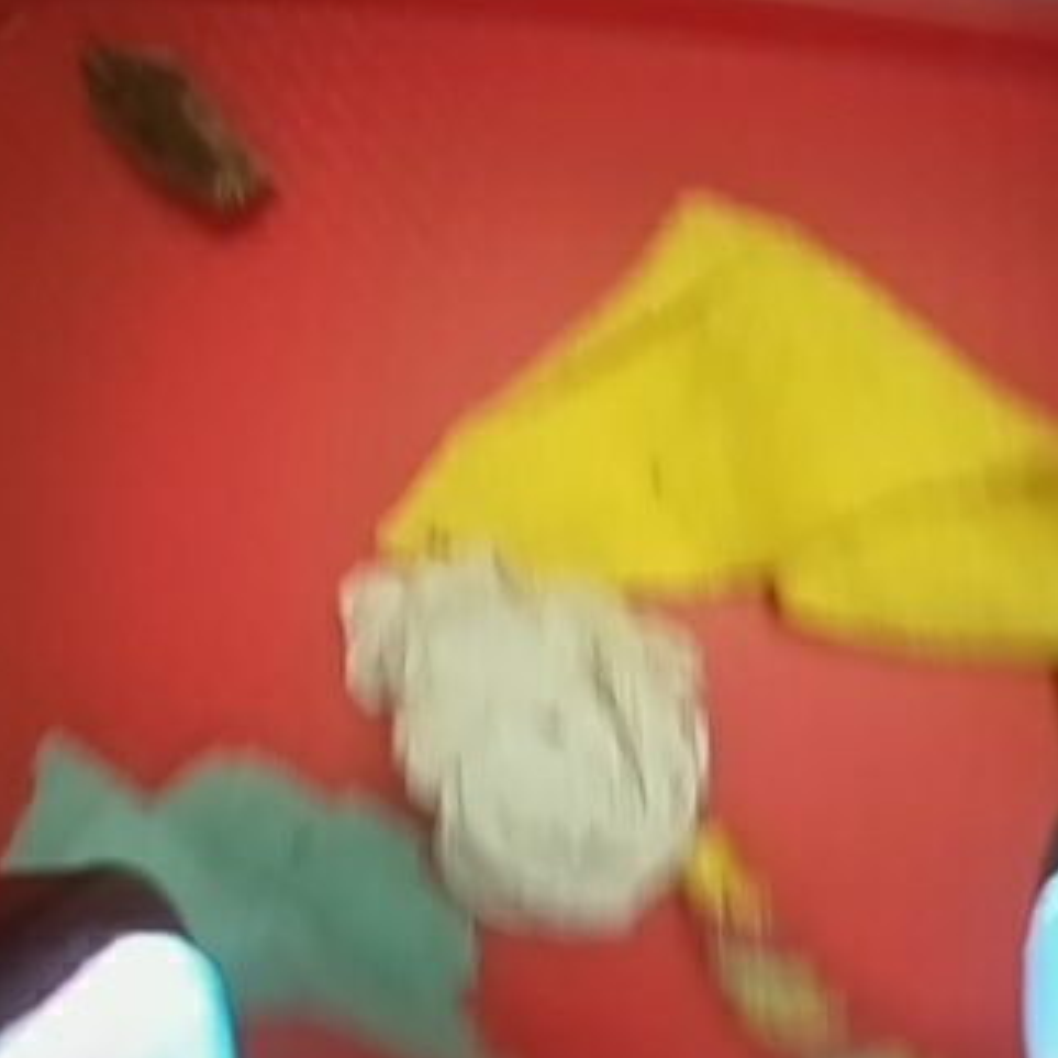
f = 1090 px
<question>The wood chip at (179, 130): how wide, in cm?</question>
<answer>Approximately 2.3 centimeters.</answer>
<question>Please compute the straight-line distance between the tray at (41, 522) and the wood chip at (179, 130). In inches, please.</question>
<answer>Approximately 3.9 inches.</answer>
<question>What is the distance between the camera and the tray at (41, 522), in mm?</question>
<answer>Approximately 255 millimeters.</answer>
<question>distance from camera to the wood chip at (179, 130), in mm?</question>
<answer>Approximately 258 millimeters.</answer>
